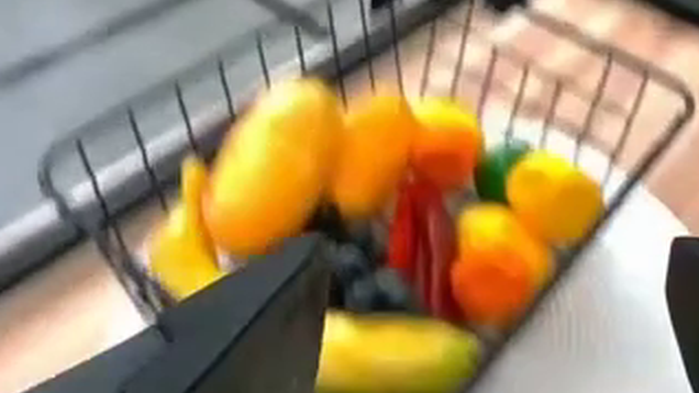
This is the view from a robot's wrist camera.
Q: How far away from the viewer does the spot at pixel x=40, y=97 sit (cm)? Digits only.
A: 187.2
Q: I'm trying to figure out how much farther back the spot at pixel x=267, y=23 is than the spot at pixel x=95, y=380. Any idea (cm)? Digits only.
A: 202.1
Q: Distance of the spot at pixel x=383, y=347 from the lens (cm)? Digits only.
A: 34.2
